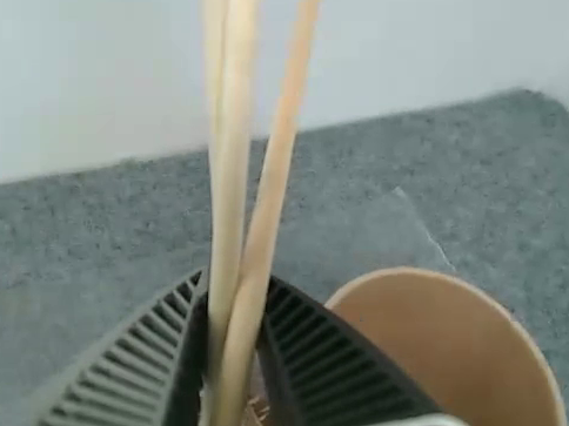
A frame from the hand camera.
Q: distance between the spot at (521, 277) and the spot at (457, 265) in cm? Roughly 5.6 centimetres
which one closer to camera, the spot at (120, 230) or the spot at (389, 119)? The spot at (120, 230)
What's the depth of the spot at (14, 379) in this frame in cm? Roughly 30.4 centimetres
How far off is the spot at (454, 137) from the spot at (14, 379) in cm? Roughly 45.3 centimetres
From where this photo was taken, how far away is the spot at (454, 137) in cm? Roughly 55.8 centimetres
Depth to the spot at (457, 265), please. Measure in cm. Roughly 44.4 centimetres
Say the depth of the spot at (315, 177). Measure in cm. Roughly 47.0 centimetres
